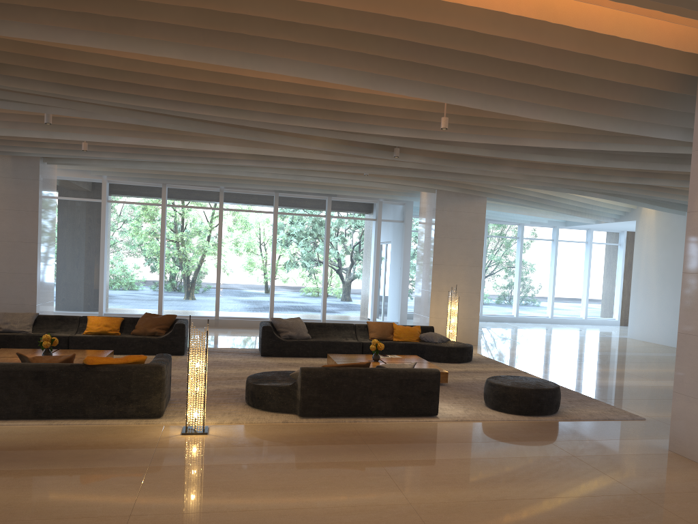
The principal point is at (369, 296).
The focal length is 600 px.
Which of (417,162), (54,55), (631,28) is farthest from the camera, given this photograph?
(417,162)

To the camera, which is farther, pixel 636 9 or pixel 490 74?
pixel 490 74

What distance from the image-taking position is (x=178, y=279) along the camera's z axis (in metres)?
15.3

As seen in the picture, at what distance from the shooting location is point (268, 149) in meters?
9.87

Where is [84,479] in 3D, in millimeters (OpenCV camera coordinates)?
(-2227, 1429, 4723)

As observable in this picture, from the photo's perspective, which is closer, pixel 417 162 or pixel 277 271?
pixel 417 162

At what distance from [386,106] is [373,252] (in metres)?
8.87

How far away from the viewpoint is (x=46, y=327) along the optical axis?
35.1ft

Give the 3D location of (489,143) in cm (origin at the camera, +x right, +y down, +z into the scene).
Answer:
(177, -227, 897)

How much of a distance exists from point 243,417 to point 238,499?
7.62 ft

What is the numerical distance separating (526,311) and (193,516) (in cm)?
1895

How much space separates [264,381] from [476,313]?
803 cm

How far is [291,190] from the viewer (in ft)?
49.1

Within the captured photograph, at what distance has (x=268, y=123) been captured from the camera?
7962 millimetres

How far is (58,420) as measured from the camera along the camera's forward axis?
625 centimetres

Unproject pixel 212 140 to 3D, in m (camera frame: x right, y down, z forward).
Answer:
(-2.53, -2.51, 9.69)

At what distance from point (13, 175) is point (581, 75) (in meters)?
10.8

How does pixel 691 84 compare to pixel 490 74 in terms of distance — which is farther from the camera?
pixel 691 84

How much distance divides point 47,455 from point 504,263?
1811 centimetres

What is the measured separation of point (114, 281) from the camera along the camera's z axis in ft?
49.2

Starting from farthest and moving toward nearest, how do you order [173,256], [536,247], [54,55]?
[536,247]
[173,256]
[54,55]

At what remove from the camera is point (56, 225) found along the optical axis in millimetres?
14614

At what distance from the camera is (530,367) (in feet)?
37.7
